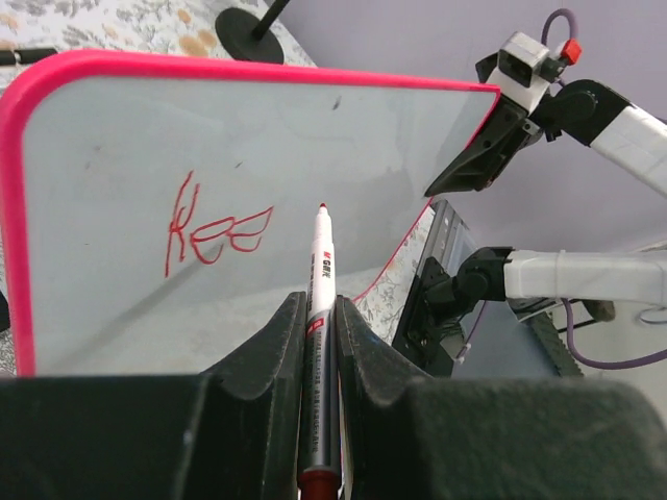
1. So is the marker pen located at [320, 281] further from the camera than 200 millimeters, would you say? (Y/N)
N.
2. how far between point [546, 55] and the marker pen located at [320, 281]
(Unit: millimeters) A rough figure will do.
380
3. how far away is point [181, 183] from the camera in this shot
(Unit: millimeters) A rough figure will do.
159
